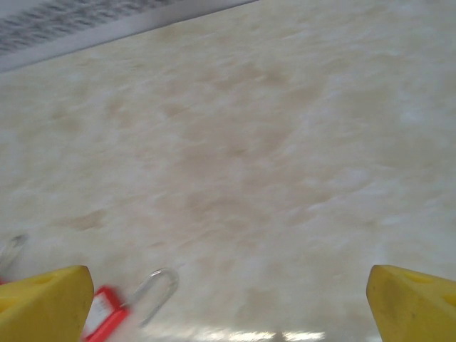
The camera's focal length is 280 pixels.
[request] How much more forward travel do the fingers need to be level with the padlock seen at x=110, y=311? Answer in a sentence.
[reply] Projected onto the approach axis, the distance from the fingertips to the padlock seen at x=110, y=311 comes to 12.8cm.
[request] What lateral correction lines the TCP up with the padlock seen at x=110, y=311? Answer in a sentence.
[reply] Seen from the wrist camera, the padlock seen at x=110, y=311 is offset from the fingertips by 12.2cm left.
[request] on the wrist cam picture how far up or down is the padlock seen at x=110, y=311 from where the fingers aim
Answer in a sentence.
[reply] Measured in the wrist cam image, the padlock seen at x=110, y=311's vertical distance from the end effector's aim line is 18.0cm down.
